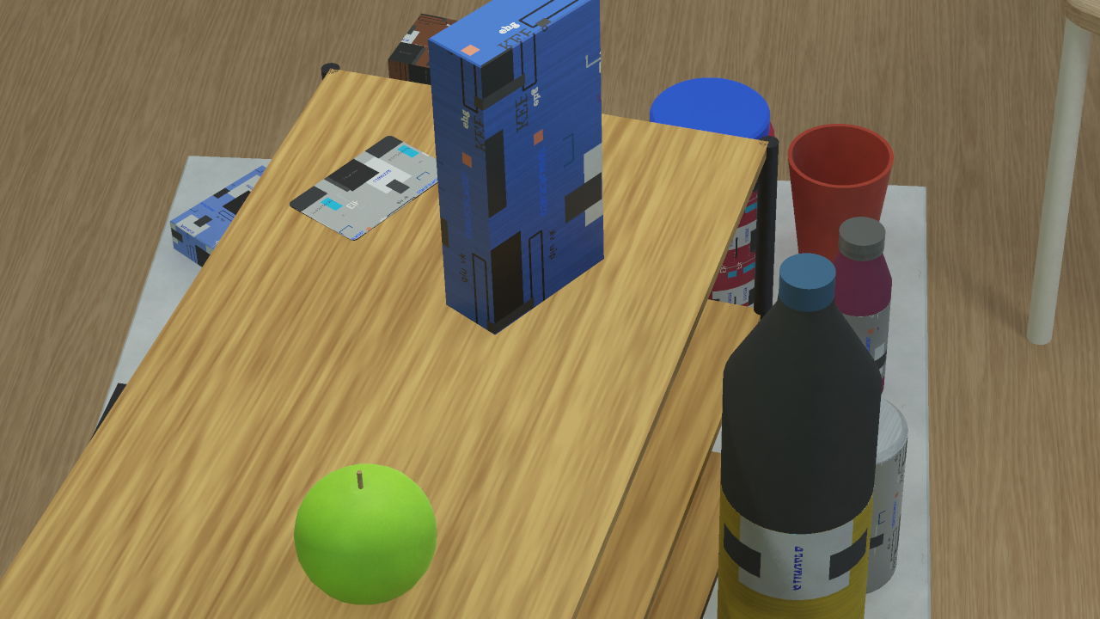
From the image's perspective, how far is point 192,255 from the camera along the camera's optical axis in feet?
6.201

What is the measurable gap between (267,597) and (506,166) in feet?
0.844

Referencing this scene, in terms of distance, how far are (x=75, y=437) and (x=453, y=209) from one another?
1.530m

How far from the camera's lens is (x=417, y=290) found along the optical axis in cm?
144.5

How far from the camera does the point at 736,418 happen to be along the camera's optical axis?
1426mm

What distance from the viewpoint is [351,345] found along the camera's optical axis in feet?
4.631

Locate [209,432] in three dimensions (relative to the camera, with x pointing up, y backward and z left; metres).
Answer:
(-0.065, -1.362, 0.179)

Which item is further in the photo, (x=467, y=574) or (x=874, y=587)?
(x=874, y=587)

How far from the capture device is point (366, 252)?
147.1 centimetres

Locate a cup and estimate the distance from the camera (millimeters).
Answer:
[836,182], 1873 millimeters

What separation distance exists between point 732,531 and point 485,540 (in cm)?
23.2

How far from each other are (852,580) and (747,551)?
0.223 feet

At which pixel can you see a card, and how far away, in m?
(369,188), 1.514 m

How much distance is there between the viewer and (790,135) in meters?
3.202

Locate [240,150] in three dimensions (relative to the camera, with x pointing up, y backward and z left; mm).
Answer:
(196, -3207, 383)

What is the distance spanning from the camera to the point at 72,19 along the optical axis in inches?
135.24

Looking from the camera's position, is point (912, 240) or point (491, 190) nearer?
point (491, 190)

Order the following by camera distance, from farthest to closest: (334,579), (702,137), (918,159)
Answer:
(918,159)
(702,137)
(334,579)

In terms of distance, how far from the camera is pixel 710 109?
1765 mm
